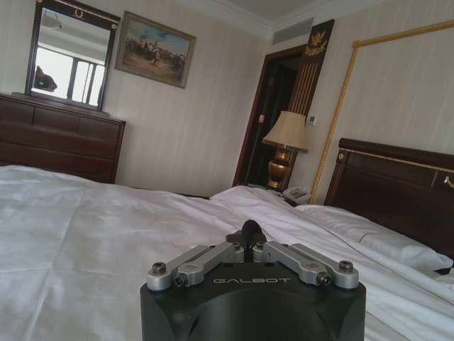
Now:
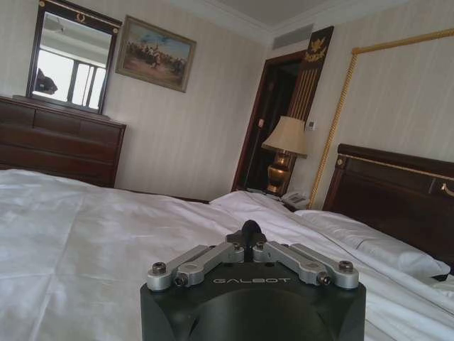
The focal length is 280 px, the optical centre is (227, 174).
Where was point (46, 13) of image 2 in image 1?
[44, 10]
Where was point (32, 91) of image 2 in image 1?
[31, 89]
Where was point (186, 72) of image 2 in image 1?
[185, 68]
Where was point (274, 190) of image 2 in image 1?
[275, 185]
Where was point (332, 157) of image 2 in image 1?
[333, 151]
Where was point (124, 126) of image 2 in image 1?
[124, 123]
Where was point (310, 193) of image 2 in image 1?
[311, 188]
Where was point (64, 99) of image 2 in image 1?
[64, 97]
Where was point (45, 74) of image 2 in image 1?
[45, 72]
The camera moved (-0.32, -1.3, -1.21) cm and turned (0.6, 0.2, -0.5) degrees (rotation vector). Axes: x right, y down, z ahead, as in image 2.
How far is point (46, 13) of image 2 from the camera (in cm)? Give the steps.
Same point in image 1: (44, 10)
Lens distortion: small
With the camera's turn undone = (44, 10) rotated by (-0.6, -0.2, 0.5) degrees = (45, 12)
Disparity in x = 45 − 46 = -1 px, too small to triangulate
Depth by eye ≈ 262.3 cm
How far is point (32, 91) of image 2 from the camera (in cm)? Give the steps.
Same point in image 1: (31, 89)
Lens distortion: small
With the camera's turn undone = (31, 89) rotated by (-0.6, -0.2, 0.5) degrees = (31, 90)
Disparity in x = 31 − 32 = -1 px, too small to triangulate
Depth by eye ≈ 272.2 cm
